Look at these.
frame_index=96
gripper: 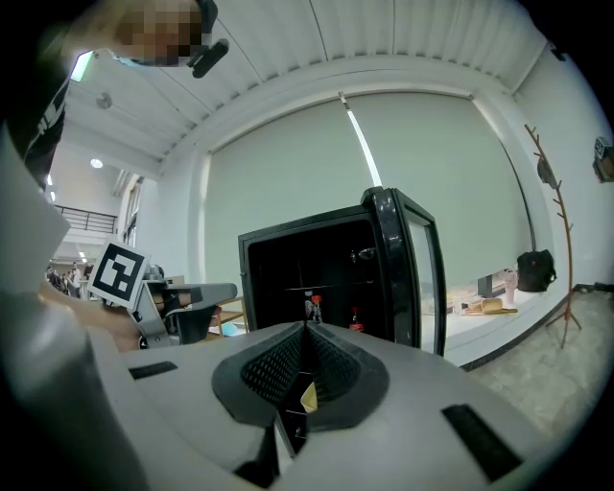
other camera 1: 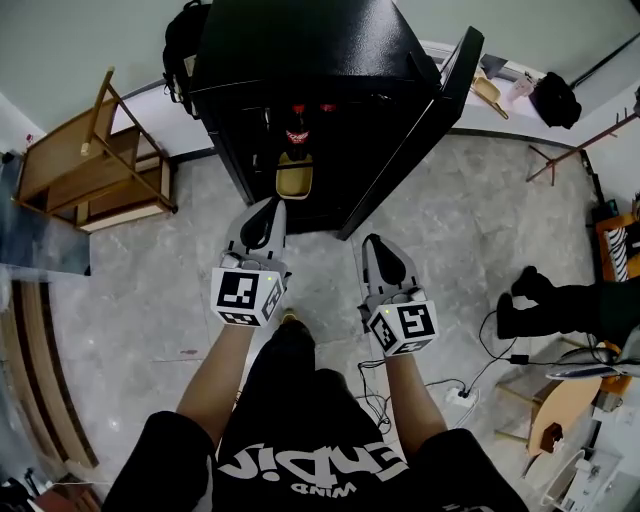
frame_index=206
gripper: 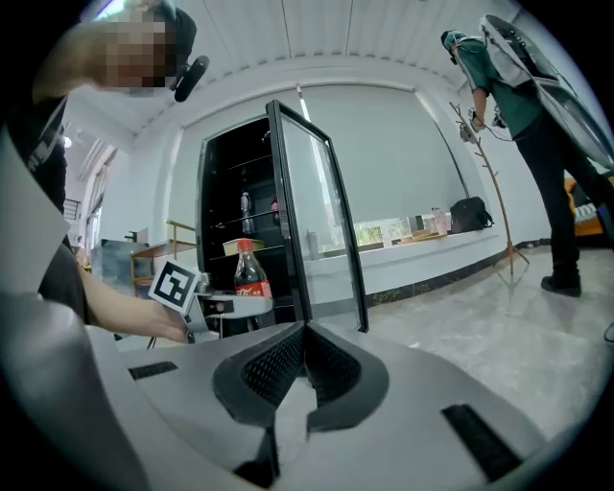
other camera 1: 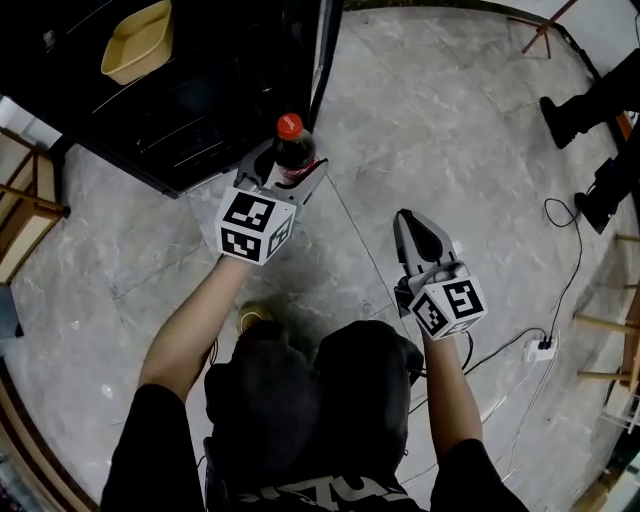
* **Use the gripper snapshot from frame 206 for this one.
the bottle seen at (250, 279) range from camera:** 24 cm.
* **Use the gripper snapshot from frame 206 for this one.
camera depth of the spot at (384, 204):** 115 cm.
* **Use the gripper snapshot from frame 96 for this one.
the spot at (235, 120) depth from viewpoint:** 124 cm.
